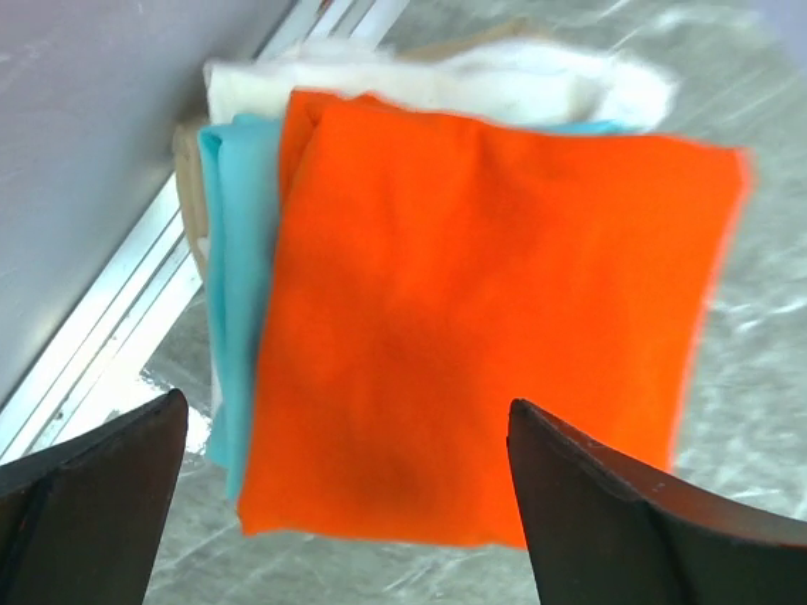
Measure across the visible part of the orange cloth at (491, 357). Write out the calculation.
Real size ≈ 19.3 cm
Edges: (471, 544), (517, 130)
Apparent size = sqrt((517 - 471)^2 + (544 - 130)^2) = 417 px
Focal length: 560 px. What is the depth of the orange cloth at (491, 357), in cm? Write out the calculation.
Distance = focal length * real size / apparent size = 560 * 19.3 / 417 = 25.9 cm
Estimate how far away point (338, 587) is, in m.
0.37
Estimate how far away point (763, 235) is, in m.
0.39
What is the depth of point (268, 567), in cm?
35.5
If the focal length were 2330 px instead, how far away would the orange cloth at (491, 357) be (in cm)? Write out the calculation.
Distance = focal length * real size / apparent size = 2330 * 19.3 / 417 = 107.8 cm
